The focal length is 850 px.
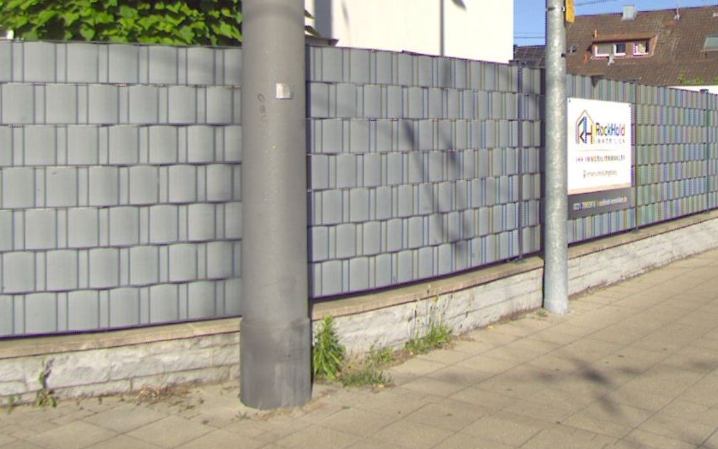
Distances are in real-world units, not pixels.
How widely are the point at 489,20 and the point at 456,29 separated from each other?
1.36m

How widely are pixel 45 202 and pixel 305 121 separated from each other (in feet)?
4.70

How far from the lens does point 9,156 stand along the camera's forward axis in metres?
4.17

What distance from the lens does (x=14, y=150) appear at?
4.21 meters

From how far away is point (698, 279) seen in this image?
7.93 meters

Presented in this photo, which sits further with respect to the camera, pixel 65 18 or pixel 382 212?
pixel 65 18

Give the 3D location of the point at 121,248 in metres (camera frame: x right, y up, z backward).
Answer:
(-1.21, -0.11, -4.40)

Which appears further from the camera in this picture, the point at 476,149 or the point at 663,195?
the point at 663,195

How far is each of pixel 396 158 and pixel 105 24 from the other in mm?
2406

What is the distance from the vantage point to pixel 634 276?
8087mm

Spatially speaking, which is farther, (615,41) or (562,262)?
(615,41)

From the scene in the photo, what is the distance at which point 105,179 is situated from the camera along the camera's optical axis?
4326mm

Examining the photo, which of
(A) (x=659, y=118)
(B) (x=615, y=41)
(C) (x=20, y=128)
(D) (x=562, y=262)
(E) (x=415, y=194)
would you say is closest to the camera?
(C) (x=20, y=128)

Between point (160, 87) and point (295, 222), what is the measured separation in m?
1.04

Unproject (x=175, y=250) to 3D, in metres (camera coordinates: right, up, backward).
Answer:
(-0.96, -0.13, -4.51)

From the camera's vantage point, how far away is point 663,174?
29.5 feet

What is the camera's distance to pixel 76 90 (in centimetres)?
425

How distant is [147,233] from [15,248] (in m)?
0.63

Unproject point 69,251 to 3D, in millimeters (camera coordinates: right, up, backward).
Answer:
(-1439, -125, -4313)

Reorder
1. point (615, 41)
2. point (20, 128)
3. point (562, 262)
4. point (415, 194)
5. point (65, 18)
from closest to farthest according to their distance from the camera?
point (20, 128)
point (415, 194)
point (65, 18)
point (562, 262)
point (615, 41)

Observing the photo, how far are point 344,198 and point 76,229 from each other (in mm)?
1511

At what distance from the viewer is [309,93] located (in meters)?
4.18

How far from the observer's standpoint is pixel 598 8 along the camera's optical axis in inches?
2569
